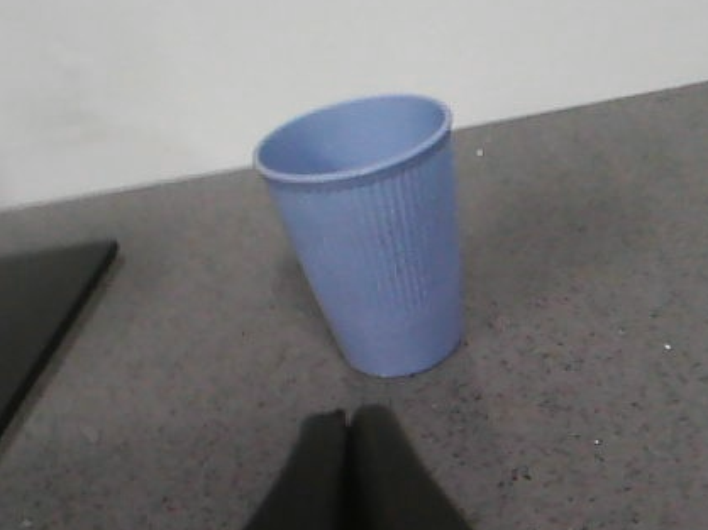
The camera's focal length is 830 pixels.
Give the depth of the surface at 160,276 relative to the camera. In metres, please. It's roughly 0.497 metres from the lens.
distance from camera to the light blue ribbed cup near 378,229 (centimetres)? The depth is 30.8 centimetres.
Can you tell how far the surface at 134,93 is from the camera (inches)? Its depth is about 23.2 inches.
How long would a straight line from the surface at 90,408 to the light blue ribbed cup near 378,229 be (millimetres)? My estimate is 178 millimetres.
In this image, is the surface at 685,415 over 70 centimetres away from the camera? Nope
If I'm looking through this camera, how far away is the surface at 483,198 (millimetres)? Roughly 487 millimetres from the viewpoint.
